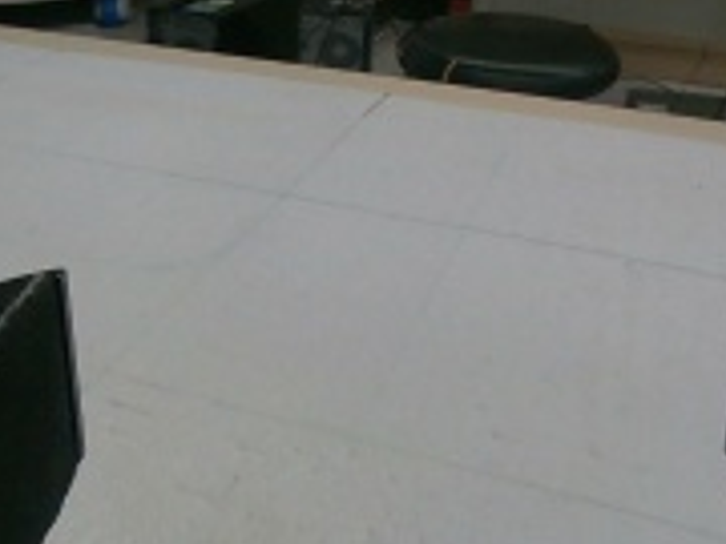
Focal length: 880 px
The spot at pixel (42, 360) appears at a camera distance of 9.3cm.
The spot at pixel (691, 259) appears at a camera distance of 31.0cm.
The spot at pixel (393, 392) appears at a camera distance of 24.1cm.
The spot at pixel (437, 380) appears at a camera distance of 24.7cm.
